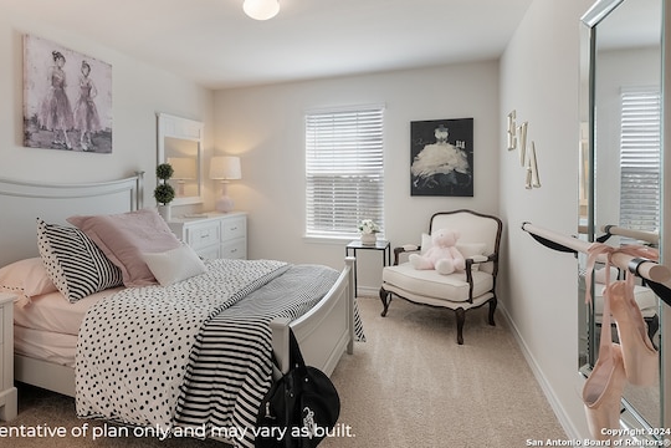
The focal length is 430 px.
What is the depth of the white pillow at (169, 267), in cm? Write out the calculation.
Endpoints: (150, 272), (199, 256)
True size ~ 31.3 cm
Size in pixels = sqrt((199 - 150)**2 + (272 - 256)**2) = 52 px
Depth = focal length * true size / size in pixels = 430 * 31.3 / 52 = 258.8 cm
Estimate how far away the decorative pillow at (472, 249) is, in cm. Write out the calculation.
Endpoints: (459, 251), (486, 247)
True size ~ 24.9 cm
Size in pixels = sqrt((486 - 459)**2 + (251 - 247)**2) = 27 px
Depth = focal length * true size / size in pixels = 430 * 24.9 / 27 = 396.6 cm
